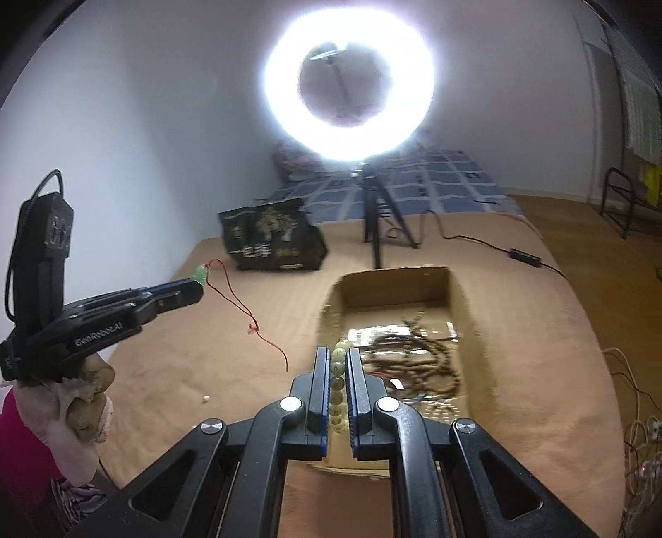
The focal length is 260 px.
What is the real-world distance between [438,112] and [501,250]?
1301 millimetres

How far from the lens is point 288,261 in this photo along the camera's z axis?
1.725ft

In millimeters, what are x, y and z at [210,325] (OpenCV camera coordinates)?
(-240, 75, 455)

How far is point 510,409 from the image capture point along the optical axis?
0.214m

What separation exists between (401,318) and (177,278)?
639mm

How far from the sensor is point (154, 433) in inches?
11.01

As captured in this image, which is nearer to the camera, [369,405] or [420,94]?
[369,405]

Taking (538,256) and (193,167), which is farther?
(193,167)

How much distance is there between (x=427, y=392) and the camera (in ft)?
0.846

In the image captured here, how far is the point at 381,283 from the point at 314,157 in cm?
100.4

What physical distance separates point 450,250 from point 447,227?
9.8cm

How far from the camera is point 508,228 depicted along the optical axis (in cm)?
49.1

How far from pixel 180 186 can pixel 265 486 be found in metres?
0.888

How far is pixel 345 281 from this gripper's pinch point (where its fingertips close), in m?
0.245

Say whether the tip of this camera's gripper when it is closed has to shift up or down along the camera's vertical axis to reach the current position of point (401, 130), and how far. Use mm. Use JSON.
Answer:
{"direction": "up", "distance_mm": 280}

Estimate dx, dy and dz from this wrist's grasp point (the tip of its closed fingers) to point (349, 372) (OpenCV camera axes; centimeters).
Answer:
(0.6, -0.2, -3.0)

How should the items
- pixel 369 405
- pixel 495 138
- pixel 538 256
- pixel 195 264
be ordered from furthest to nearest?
pixel 495 138 → pixel 195 264 → pixel 538 256 → pixel 369 405

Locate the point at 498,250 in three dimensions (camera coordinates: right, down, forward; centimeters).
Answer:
(33.7, -7.6, 43.7)

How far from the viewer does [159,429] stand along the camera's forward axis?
0.286 meters

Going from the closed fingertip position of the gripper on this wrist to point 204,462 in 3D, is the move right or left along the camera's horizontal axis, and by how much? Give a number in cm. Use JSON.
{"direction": "left", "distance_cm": 3.3}

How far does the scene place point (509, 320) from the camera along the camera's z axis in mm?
308

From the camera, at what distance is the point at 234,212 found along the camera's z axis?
520 mm

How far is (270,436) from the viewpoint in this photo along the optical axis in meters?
0.060

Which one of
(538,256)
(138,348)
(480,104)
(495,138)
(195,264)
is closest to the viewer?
(538,256)

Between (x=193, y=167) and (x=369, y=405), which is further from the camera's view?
(x=193, y=167)

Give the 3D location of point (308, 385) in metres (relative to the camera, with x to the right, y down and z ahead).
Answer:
(-0.009, 0.036, 0.089)

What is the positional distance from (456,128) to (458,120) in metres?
0.063
